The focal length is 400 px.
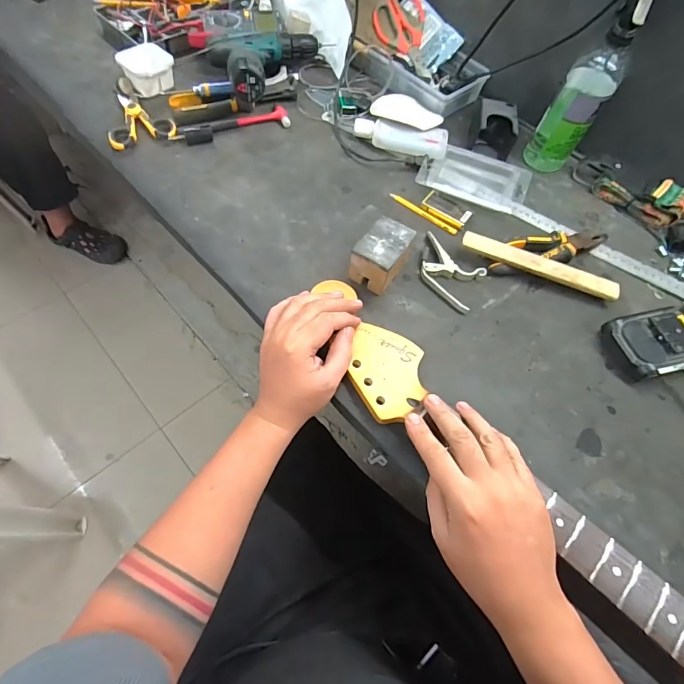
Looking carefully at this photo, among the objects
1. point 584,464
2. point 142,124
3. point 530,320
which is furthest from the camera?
point 142,124

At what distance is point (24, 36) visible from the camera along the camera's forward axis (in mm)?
695

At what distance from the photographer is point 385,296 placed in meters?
0.51

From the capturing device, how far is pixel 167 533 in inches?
14.92

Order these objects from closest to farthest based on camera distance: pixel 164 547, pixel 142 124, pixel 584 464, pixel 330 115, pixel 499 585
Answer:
1. pixel 499 585
2. pixel 164 547
3. pixel 584 464
4. pixel 142 124
5. pixel 330 115

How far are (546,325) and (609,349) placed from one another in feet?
0.24

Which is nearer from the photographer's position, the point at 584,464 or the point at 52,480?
the point at 584,464

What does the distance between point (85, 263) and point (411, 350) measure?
4.450 ft

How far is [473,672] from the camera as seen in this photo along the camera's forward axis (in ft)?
1.49

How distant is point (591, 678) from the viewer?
31.6 centimetres

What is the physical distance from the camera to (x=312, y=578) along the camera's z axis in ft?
1.63

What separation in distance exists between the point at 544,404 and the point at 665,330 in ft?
0.54

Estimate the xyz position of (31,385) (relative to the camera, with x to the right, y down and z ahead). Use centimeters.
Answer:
(-92.7, 13.1, 115.5)

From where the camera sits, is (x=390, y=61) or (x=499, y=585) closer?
(x=499, y=585)

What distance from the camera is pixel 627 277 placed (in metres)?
0.56

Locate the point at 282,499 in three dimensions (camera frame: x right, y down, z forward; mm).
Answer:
(-83, 215, 550)

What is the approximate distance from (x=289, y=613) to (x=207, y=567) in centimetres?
15.2

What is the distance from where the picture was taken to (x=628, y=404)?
464 mm

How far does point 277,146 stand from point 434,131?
0.24m

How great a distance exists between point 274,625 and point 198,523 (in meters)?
0.18

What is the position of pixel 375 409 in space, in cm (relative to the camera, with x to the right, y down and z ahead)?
(3.4, 7.0, 42.3)

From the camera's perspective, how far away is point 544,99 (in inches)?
24.81
